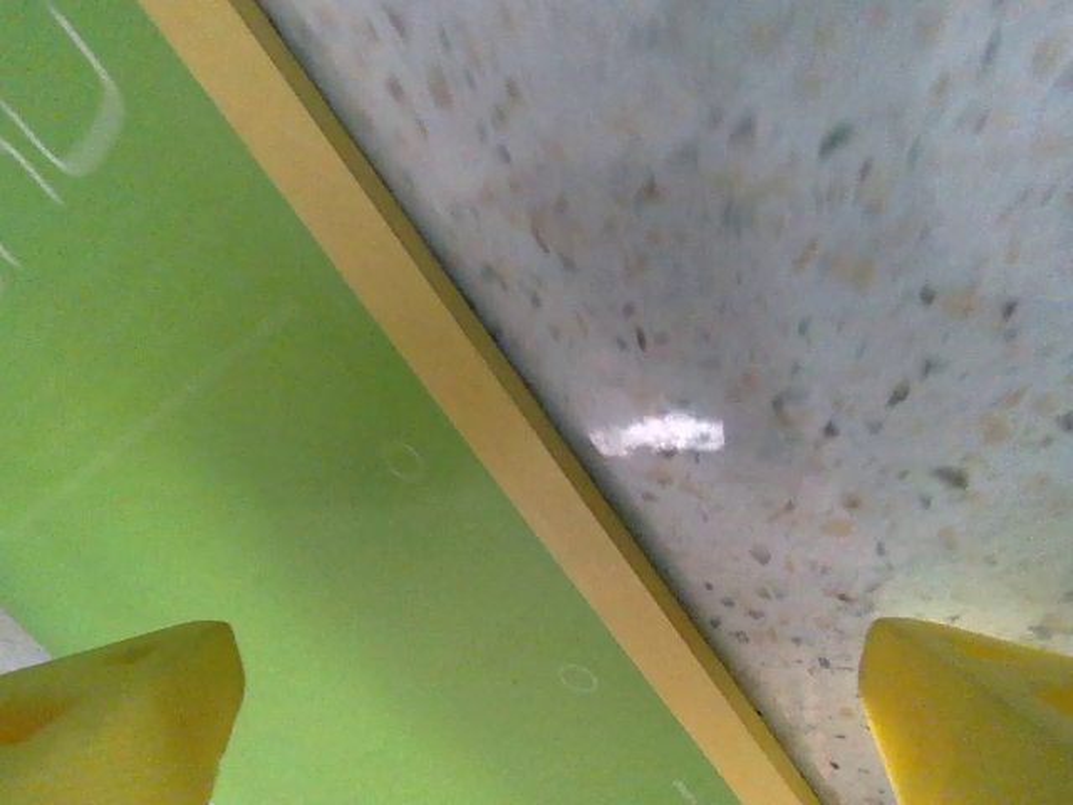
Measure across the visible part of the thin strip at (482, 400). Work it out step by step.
True size: about 1.2 cm
Opposite edges: (453, 422), (516, 375)
Apparent size = sqrt((516 - 453)^2 + (422 - 375)^2) = 79 px
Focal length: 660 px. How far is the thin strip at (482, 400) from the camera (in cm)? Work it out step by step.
Depth = focal length * true size / apparent size = 660 * 1.2 / 79 = 10.0 cm
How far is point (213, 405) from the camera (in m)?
0.107
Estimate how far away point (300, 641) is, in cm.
13.1
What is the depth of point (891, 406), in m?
0.077
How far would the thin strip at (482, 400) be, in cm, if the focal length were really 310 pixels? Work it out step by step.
Depth = focal length * true size / apparent size = 310 * 1.2 / 79 = 4.7 cm
